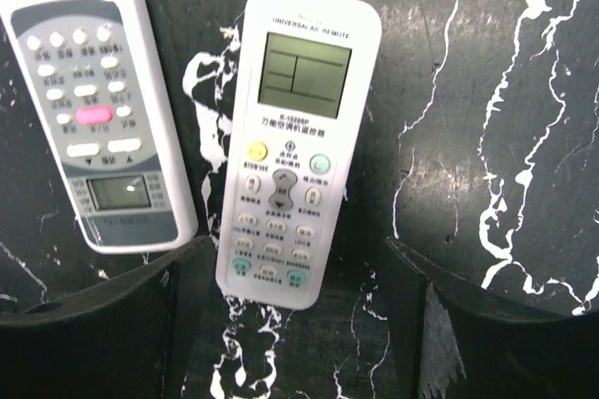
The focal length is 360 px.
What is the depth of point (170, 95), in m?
0.159
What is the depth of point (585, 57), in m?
0.141
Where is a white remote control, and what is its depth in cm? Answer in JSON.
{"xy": [82, 41], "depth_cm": 13.6}
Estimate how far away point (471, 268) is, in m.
0.179
